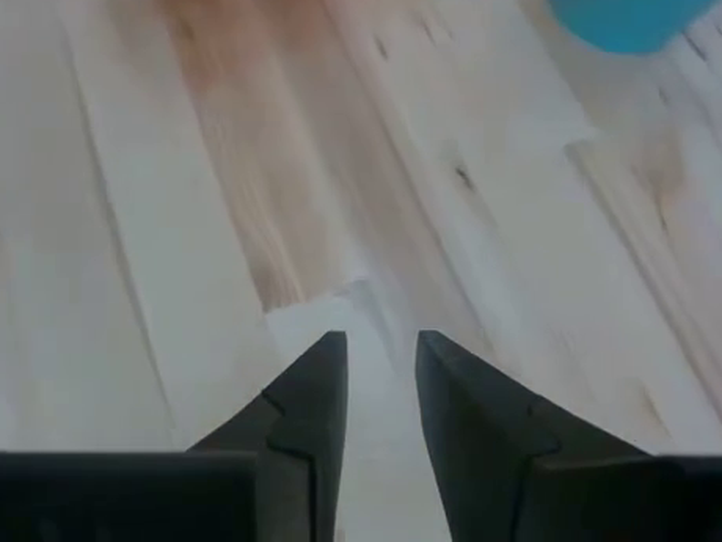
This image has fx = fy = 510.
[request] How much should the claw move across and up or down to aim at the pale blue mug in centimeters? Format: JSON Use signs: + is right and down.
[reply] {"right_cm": 12.4, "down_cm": -8.1}
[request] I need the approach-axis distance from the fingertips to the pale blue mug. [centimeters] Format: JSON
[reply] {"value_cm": 16.5}
